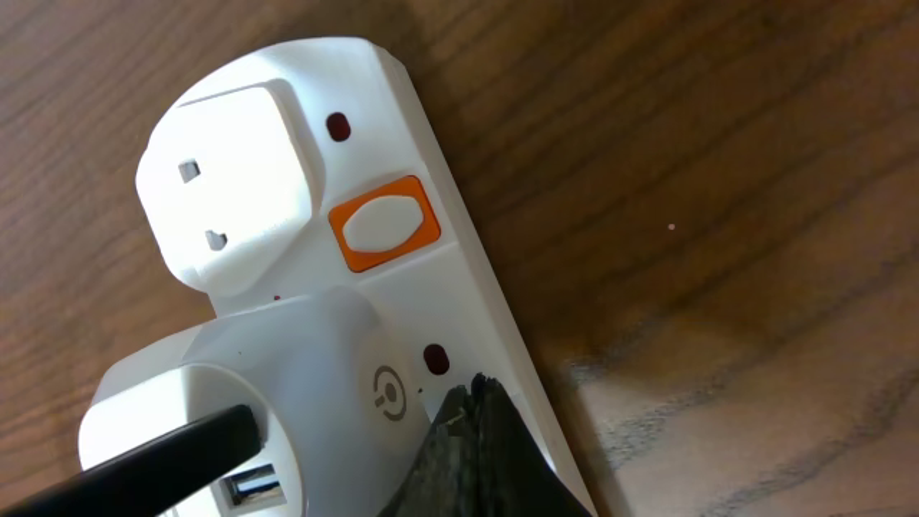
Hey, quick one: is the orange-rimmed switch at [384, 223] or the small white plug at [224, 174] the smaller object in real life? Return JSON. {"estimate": "orange-rimmed switch"}
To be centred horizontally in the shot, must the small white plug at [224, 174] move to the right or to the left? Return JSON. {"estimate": "right"}
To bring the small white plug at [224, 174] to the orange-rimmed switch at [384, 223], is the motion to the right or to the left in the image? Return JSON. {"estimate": "right"}
